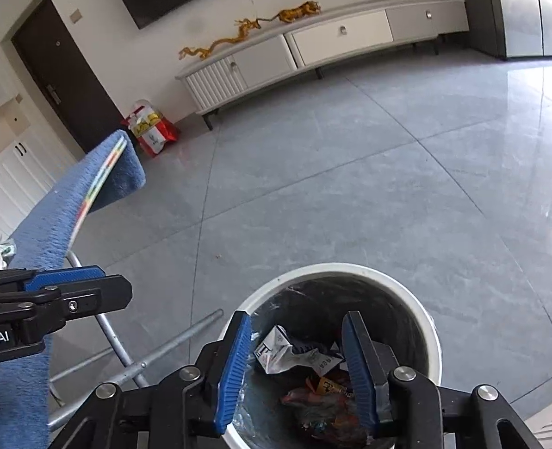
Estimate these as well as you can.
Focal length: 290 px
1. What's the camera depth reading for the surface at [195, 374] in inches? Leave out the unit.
3.0
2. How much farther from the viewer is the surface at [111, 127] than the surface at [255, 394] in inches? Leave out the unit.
81.4
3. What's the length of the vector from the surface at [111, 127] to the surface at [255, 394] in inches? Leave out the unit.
113.4
